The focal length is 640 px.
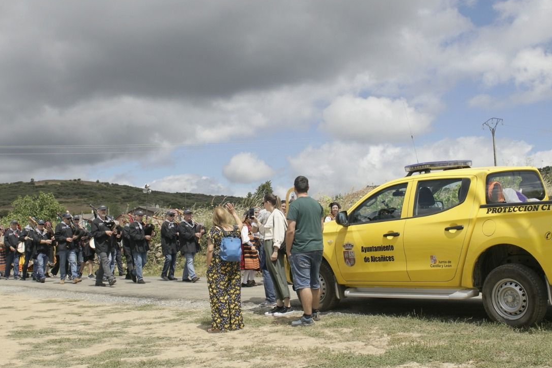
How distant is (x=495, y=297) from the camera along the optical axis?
7.63m

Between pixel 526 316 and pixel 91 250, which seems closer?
pixel 526 316

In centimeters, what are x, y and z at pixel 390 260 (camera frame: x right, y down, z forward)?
(156, 105, 876)

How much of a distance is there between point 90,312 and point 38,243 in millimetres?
10016

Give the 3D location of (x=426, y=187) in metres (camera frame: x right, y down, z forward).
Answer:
(2.04, 0.04, 8.61)

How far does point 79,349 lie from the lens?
781 centimetres

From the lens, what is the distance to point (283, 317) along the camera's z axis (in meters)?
9.58

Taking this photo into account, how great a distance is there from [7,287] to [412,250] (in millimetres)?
14239

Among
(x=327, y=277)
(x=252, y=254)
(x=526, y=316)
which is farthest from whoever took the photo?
(x=252, y=254)

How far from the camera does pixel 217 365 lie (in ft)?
21.4

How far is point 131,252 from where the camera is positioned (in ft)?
58.3

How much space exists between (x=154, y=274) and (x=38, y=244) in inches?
151

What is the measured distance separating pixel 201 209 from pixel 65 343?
18.4 meters

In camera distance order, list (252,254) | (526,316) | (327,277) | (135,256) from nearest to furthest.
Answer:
(526,316), (327,277), (252,254), (135,256)

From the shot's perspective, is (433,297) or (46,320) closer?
(433,297)

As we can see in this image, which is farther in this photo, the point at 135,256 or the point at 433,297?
the point at 135,256

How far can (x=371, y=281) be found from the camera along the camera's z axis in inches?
358

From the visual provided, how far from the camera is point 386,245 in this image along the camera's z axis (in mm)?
8800

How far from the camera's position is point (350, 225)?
9.39m

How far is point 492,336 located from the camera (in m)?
7.02

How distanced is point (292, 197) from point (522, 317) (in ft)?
13.2

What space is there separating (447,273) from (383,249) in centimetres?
103

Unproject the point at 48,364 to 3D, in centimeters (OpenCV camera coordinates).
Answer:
(-246, 195, 701)
